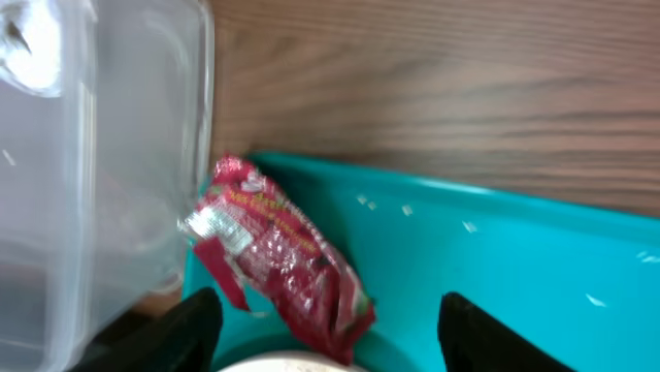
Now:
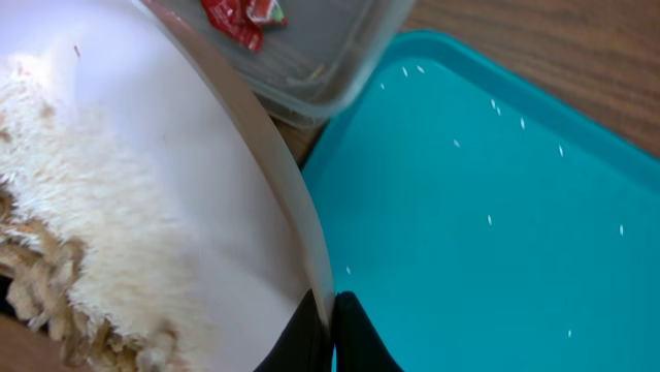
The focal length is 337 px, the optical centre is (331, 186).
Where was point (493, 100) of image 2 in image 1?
[362, 192]
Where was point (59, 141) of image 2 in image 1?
out of view
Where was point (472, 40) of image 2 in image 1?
[315, 130]
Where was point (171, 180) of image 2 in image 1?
out of view
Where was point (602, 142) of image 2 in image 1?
[521, 201]
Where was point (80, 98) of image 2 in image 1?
out of view
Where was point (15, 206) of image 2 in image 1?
out of view
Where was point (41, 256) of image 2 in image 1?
out of view
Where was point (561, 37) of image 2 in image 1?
[421, 87]
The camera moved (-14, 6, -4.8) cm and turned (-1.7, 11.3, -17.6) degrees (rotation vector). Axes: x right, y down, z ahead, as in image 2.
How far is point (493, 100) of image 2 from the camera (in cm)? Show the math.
Match in image 1: (362, 192)
Lens distortion: small
With the camera's turn undone = (362, 192) rotated by (1.7, -11.3, 17.6) degrees = (295, 181)
Parallax in x = 295 − 493 = -198 px
Pixels from centre = 295 − 331 = -36 px
Depth = (focal length × move right − pixels from centre × move ahead) ÷ parallax = (337 × (-14) − (-36) × (-4.8)) ÷ (-198) = (-4718 − 172.8) ÷ (-198) = -4890.8 ÷ (-198) = 24.7 cm
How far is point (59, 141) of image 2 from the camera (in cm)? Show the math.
Match in image 1: out of view, so can't triangulate
Estimated depth ≈ 13.4 cm
